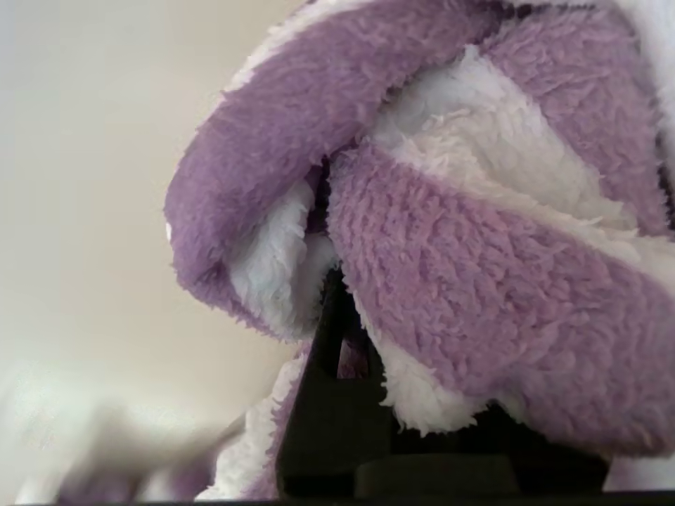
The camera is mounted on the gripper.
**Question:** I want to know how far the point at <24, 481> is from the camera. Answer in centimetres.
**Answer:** 19.2

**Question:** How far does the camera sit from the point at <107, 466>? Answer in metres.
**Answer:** 0.193

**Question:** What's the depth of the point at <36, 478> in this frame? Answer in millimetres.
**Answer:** 193

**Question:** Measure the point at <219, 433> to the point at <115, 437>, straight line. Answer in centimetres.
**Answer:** 4.5

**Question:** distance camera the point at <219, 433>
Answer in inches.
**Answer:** 7.1

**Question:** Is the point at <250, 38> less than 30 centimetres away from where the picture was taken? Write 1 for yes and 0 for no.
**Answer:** 1

